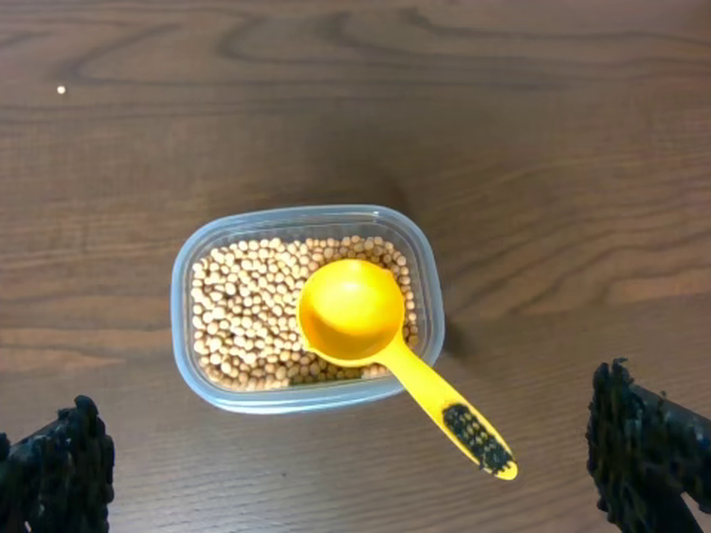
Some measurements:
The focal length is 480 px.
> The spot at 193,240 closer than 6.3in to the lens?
no
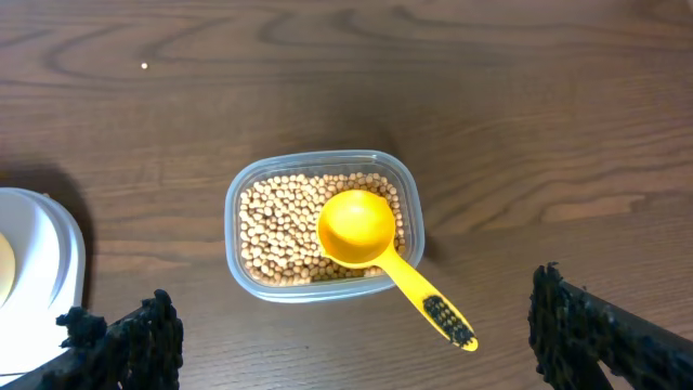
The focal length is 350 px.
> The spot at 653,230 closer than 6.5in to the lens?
no
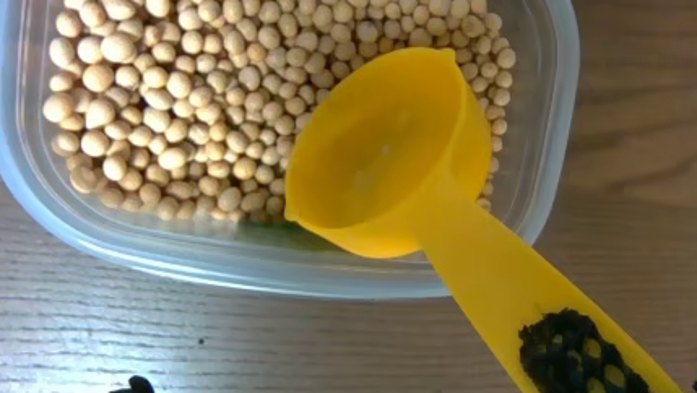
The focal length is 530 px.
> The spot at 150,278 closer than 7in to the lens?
no
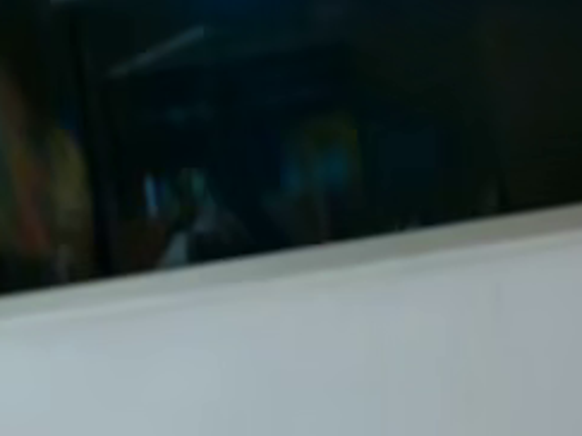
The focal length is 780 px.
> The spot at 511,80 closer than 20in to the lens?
no
